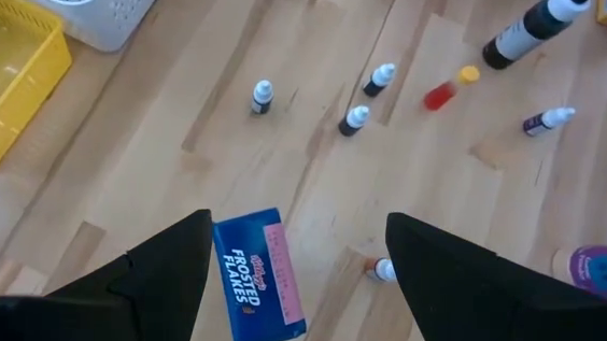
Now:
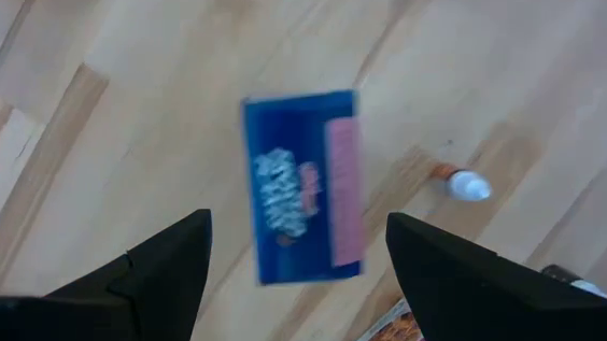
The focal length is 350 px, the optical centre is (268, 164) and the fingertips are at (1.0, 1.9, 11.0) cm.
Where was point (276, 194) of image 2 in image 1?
[238, 278]
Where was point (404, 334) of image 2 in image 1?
out of view
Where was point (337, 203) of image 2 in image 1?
[278, 279]
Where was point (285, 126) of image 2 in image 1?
[238, 233]
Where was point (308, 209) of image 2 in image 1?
[259, 286]
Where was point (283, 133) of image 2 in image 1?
[237, 239]
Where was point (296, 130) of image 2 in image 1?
[244, 235]
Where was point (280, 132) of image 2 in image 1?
[235, 238]
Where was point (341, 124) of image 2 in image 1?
[273, 227]
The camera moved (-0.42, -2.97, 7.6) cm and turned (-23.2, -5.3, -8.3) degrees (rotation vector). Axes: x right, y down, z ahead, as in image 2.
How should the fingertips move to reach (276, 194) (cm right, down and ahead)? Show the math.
Same point in image 1: (238, 278)
Lens distortion: small
Corrected for the turn = (238, 278) rotated by (23.2, 5.3, 8.3) degrees = (266, 130)
Parallax in y = 130 − 194 = -64 px
Pixels from centre = 130 − 164 = -34 px
Depth = (focal length × move down − pixels from centre × move ahead) ÷ parallax = (350 × (-2.97) − (-34) × 7.6) ÷ (-64) = (-1039.5 − (-258.4)) ÷ (-64) = -781.1 ÷ (-64) = 12.2 cm
Right of the camera = (x − centre x) × depth ÷ focal length = (276 − 268) × 12.2 ÷ 350 = 0.3 cm
Down from the camera = (y − centre y) × depth ÷ focal length = (194 − 164) × 12.2 ÷ 350 = 1.0 cm
Offset = (right, down, depth) − fingertips = (0.3, 1.0, 12.2) − (1.0, 1.9, 11.0) = (-0.7, -0.9, 1.2) cm
Between the fingers? maybe
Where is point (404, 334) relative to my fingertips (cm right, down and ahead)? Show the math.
Same point in image 1: out of view, so can't triangulate
Estimated depth ≈ 23.9 cm
Right of the camera = (x − centre x) × depth ÷ focal length = (404 − 268) × 23.9 ÷ 350 = 9.3 cm
Down from the camera = (y − centre y) × depth ÷ focal length = (334 − 164) × 23.9 ÷ 350 = 11.6 cm
Offset = (right, down, depth) − fingertips = (9.3, 11.6, 23.9) − (1.0, 1.9, 11.0) = (8.3, 9.7, 12.9) cm
Between the fingers? no
